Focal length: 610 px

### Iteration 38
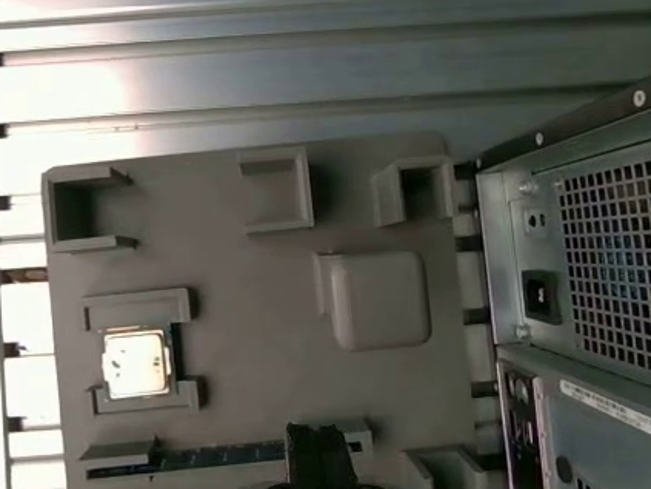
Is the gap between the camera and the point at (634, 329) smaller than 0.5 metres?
Yes

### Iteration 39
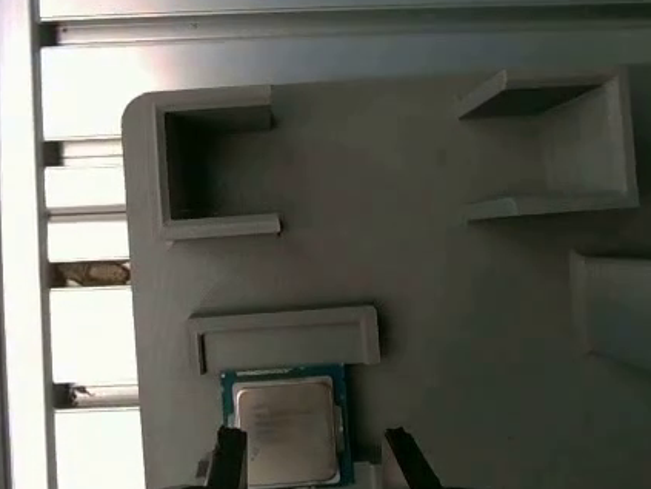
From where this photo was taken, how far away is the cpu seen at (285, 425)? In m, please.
That's 0.182 metres.
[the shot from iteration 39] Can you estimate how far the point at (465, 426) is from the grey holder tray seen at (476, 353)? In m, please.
0.024 metres
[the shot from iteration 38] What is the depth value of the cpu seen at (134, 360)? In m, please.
About 0.305 metres from the camera.
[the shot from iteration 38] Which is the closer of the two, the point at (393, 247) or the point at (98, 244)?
The point at (98, 244) is in front.
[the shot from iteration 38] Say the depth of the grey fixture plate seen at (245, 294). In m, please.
Approximately 0.324 metres.
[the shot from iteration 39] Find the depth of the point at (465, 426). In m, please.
It's roughly 0.202 metres from the lens.
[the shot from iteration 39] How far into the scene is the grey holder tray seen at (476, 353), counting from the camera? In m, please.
Close to 0.202 metres.
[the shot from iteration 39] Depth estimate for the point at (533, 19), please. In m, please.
Somewhere near 0.209 metres.
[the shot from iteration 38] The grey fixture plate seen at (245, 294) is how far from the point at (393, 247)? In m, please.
0.083 metres
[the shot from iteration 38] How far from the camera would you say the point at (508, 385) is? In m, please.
It's roughly 0.323 metres from the lens.
